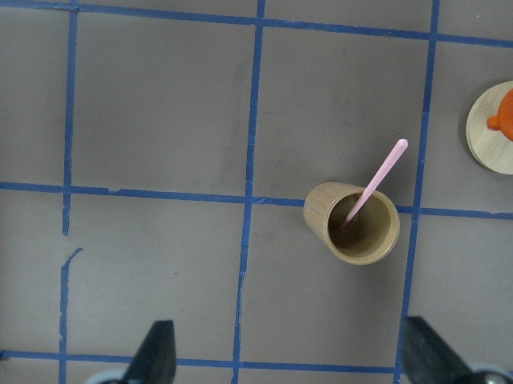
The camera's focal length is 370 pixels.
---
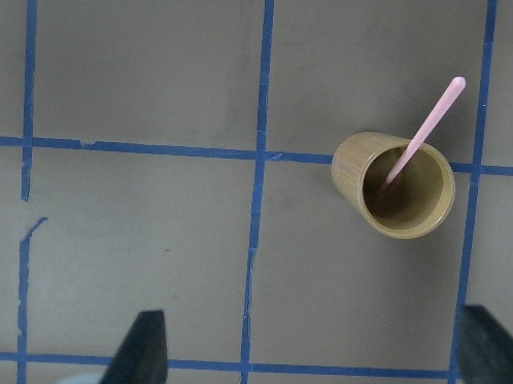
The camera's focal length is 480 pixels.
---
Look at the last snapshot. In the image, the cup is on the right.
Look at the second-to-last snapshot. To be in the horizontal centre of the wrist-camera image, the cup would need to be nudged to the left.
